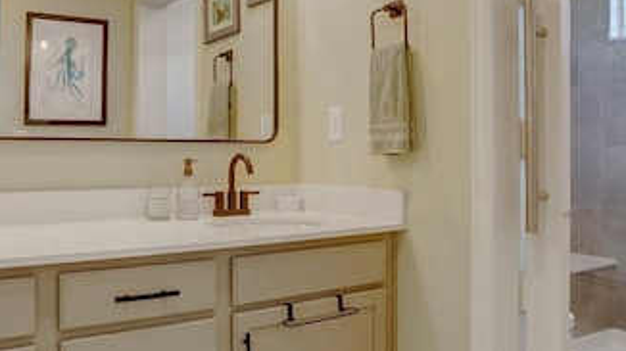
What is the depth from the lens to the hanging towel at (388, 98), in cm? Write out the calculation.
Edge pixels: (391, 43), (390, 155)
Actual size parallel to the image plane ≈ 36.9 cm
Size in the image = √((391 - 390)² + (155 - 43)²) = 112 px
Focal length ≈ 580 px
Distance from the camera = focal length × actual size / size in the image = 580 × 36.9 / 112 = 191.1 cm
